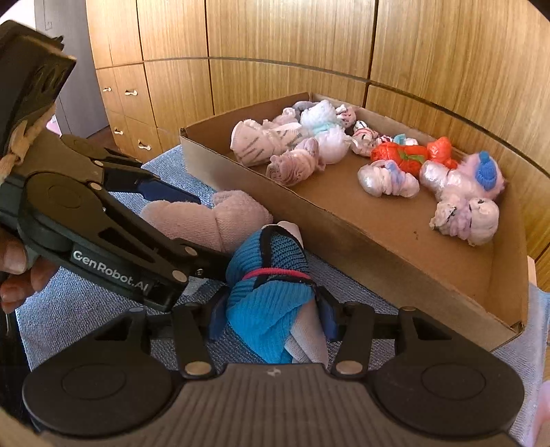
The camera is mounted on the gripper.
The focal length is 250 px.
Prompt: The blue towel at (85, 309) — depth?
Response: Approximately 14.1 cm.

Prompt: Tell me the distance from the camera to the cardboard tray at (378, 253).
Response: Approximately 12.7 cm.

Prompt: Along the viewing direction, how far away is the surface at (195, 324)?
Response: Approximately 8.0 cm.

Prompt: Now find how far the cardboard tray at (378, 253) is from the blue towel at (85, 309).
Response: Approximately 19.3 cm.

Prompt: When you look at this picture and think about how far things are from the camera, which would you say is nearer, the surface at (80, 269) or the surface at (275, 41)?
Response: The surface at (80, 269).

Prompt: Check if the surface at (308, 304) is closer to camera than the surface at (193, 103). True or false?
Response: True.

Prompt: How far is the surface at (395, 109) from where the picture was taken?
Response: Approximately 26.2 cm.

Prompt: Estimate the distance between the camera and the surface at (438, 62).
Response: Approximately 18.6 cm.

